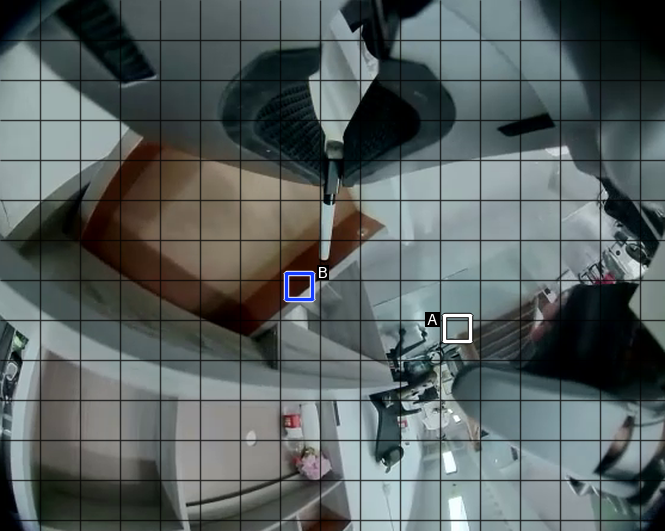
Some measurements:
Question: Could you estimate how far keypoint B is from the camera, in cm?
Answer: 18.7 centimeters

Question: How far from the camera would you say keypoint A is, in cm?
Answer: 183.7 centimeters

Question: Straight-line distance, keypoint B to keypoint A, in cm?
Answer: 237.6 centimeters

